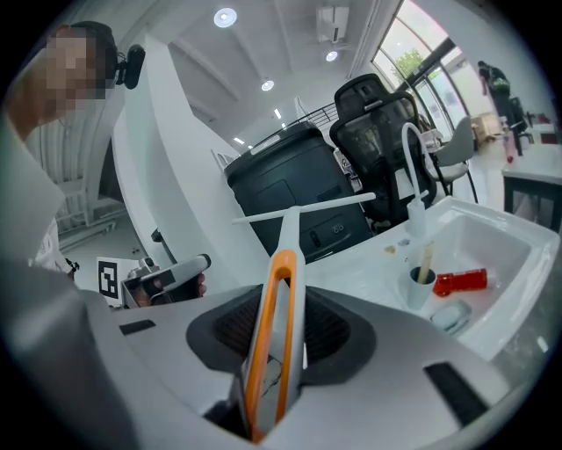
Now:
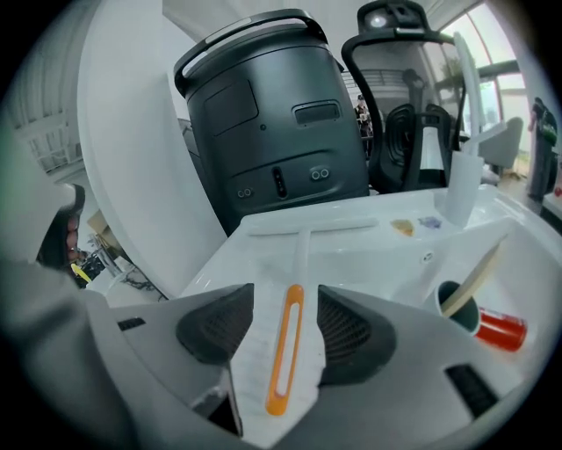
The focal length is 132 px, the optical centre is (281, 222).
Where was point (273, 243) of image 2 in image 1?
[330, 275]
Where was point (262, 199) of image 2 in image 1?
[305, 251]
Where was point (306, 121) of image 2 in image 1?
[324, 200]
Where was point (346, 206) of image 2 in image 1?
[360, 247]
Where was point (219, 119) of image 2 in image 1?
[269, 206]
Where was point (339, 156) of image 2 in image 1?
[347, 215]
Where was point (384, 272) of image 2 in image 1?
[385, 273]
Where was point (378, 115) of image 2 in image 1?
[362, 172]
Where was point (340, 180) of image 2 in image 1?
[351, 229]
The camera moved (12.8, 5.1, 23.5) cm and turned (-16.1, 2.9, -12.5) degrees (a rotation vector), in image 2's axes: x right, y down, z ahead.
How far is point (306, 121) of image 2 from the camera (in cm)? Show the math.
Same point in image 1: (324, 200)
Lens distortion: too large to triangulate
Depth ≈ 28.3 cm
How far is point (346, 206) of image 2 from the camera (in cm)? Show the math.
Same point in image 1: (360, 247)
Lens distortion: too large to triangulate
Depth ≈ 22.9 cm
